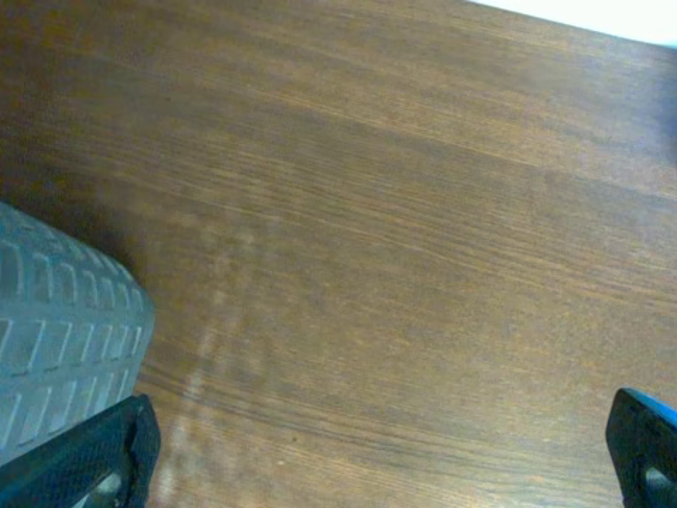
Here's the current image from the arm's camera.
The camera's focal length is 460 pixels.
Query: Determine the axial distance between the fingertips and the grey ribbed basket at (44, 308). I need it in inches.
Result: Around 4.6in to go.
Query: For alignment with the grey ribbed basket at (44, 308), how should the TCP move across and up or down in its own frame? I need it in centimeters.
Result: Go 16.8cm left and 5.0cm down.
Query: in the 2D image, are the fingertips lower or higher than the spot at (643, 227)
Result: The fingertips are lower in the 2D image.
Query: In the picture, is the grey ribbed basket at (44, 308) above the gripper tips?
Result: Yes.
